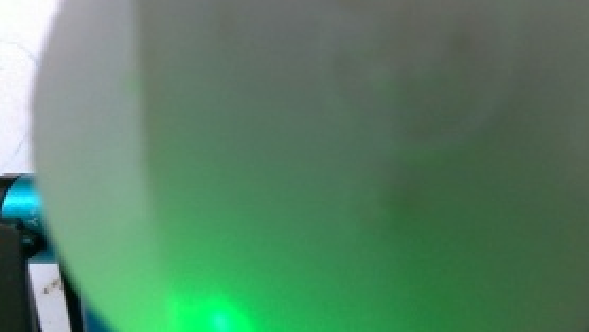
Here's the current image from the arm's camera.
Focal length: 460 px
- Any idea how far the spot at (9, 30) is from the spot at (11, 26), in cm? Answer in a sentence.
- The segment joining the spot at (9, 30) and the spot at (11, 26) has a length of 0.3 centimetres.
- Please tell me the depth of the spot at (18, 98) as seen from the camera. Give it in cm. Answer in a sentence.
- Looking through the camera, the spot at (18, 98) is about 22.6 centimetres away.
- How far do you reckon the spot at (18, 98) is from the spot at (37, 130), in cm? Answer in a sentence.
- The spot at (18, 98) and the spot at (37, 130) sit about 2.9 centimetres from each other.
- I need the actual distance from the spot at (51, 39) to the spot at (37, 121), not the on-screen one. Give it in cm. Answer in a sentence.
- A straight line from the spot at (51, 39) to the spot at (37, 121) would be 4.9 centimetres long.
